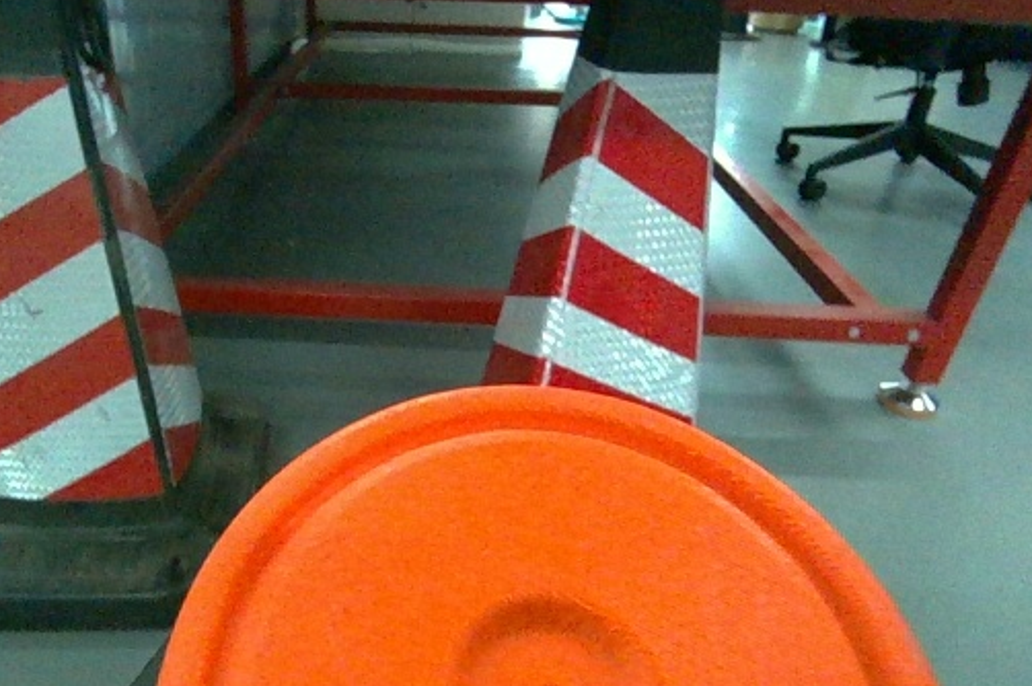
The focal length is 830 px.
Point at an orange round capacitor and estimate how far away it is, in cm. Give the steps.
Pixel: (554, 660)
Endpoints: (177, 620), (903, 620)
Apparent size = 903 - 177 = 726 px
Real size ≈ 5.9 cm
Depth = focal length × real size / apparent size = 830 × 5.9 / 726 = 6.7 cm
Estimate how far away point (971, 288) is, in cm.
111.0
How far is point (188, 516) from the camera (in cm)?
87.1
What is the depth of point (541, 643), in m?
0.073
